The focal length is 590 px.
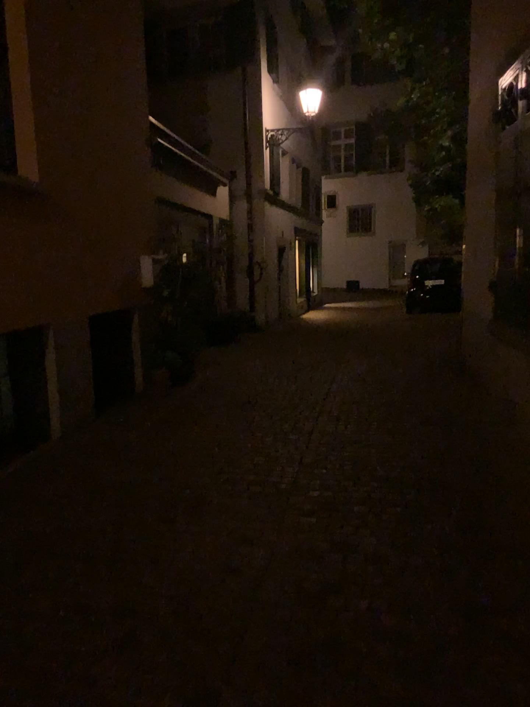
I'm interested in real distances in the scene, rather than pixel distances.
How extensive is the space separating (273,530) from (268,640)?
3.07 ft

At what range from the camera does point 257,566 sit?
2881 millimetres

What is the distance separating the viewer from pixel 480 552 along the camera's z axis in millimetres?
2924

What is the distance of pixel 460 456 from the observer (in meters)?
4.33

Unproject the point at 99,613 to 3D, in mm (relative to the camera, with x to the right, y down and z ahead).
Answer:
(-703, 1142, 2506)

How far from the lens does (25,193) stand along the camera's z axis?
171 inches

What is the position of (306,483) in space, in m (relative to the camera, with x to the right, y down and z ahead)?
(0.28, 0.92, 3.92)

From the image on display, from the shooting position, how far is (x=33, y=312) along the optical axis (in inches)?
177

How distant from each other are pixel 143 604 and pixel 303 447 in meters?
2.30

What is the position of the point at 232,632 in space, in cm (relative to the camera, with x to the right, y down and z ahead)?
(-13, 117, 238)

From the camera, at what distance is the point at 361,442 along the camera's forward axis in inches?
188

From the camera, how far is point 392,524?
327 cm

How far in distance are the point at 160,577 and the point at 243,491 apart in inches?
42.6

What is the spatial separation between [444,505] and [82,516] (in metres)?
2.13

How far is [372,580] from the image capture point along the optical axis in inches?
108

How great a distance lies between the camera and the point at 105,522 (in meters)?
3.35

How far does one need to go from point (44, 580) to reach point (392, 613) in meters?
1.60
